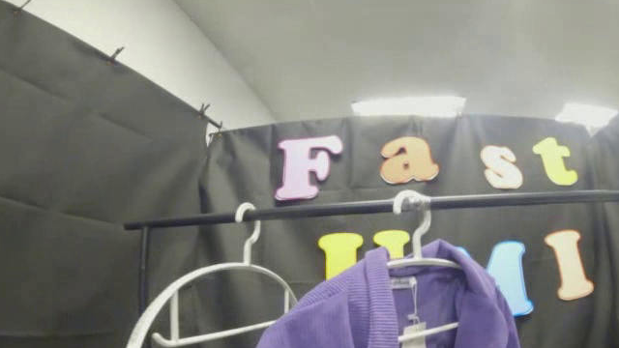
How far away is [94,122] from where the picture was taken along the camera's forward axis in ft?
3.007

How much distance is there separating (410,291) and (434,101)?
3021 millimetres

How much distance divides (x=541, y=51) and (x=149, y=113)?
283.9cm

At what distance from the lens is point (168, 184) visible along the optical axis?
1174 mm

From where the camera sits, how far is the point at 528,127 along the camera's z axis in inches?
43.52

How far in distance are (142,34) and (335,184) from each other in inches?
57.81

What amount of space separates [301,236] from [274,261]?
0.149 m

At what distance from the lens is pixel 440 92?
9.230 ft

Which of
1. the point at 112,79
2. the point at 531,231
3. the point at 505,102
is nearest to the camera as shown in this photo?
the point at 531,231

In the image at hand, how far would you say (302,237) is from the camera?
112.5cm

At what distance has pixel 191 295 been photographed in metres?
1.056

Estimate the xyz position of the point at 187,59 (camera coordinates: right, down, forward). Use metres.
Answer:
(-0.799, -0.893, 1.811)

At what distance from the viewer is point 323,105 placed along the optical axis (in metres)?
3.304

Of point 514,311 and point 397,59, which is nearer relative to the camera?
point 514,311

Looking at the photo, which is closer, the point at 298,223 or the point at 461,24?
the point at 298,223

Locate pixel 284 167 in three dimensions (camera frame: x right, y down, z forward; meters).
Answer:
(-0.105, -0.033, 1.315)

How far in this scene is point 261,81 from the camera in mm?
2874

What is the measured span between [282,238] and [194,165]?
577 mm

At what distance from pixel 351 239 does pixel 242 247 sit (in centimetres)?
42.0

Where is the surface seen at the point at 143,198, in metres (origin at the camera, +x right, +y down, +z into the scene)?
(-0.621, 0.076, 1.039)

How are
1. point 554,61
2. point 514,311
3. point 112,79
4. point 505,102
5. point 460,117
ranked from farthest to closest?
point 505,102 > point 554,61 > point 460,117 > point 112,79 > point 514,311

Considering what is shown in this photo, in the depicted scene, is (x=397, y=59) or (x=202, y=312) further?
(x=397, y=59)

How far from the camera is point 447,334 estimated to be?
0.330 m
